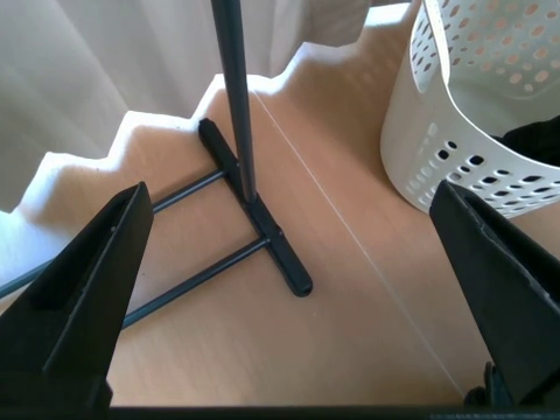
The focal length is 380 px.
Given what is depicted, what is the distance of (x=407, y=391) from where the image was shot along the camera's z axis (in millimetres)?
642

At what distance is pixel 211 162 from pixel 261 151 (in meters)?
0.10

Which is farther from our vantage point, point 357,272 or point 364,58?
point 364,58

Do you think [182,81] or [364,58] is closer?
[182,81]

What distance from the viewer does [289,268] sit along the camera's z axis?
675 mm

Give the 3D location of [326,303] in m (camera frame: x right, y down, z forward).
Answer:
(0.082, 0.168, 0.685)

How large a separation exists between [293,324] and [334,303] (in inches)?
3.24

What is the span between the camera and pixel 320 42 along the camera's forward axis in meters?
0.84

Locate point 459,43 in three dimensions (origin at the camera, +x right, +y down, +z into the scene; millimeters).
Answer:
(335, -312, 722)

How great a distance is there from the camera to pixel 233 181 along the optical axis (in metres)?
0.73

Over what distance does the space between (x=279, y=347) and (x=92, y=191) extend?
0.47 metres

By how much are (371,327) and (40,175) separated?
0.71 metres

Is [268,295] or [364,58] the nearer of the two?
[268,295]

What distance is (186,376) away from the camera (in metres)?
0.63

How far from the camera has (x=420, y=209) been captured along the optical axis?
72.9cm

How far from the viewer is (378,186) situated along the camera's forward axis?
0.77 m

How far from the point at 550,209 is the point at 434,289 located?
0.29 m

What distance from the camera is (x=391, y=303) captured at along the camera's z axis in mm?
690

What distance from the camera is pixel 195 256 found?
0.71 m

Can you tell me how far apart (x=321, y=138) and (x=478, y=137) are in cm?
38.8

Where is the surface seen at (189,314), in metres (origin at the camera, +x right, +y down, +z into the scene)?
(-0.161, 0.186, 0.670)
